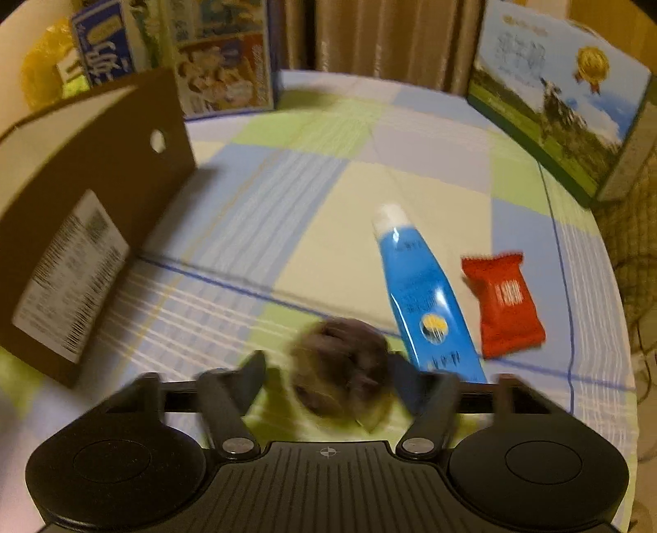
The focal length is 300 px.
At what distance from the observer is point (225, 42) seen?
26.9 cm

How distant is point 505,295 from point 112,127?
29.0 cm

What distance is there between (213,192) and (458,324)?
0.235 meters

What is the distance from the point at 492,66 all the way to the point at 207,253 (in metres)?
0.461

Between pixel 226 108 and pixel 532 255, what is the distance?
15.72 inches

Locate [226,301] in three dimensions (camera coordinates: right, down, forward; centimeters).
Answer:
(-6.8, 1.2, 20.0)

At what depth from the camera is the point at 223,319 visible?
192 millimetres

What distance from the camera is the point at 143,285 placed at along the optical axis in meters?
0.206

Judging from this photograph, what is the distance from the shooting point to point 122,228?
196 mm

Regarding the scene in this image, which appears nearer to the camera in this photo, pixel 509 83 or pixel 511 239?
pixel 511 239

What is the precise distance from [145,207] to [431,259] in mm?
228

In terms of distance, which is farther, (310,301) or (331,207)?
(331,207)

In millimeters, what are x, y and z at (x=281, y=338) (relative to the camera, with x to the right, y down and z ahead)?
(-29, 34, 185)

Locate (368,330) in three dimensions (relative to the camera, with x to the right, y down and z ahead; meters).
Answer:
(0.019, 0.022, 0.146)

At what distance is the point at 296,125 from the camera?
1.117 ft

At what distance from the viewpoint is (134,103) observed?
0.168 metres

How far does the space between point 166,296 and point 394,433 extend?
6.97 inches

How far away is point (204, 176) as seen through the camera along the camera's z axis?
28.1 centimetres

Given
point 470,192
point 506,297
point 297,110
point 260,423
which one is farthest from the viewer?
point 297,110

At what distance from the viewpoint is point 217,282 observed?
208 millimetres

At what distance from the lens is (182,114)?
232 millimetres

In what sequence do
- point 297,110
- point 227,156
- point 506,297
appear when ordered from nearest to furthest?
point 506,297 < point 227,156 < point 297,110

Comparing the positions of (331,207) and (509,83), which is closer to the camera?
(331,207)
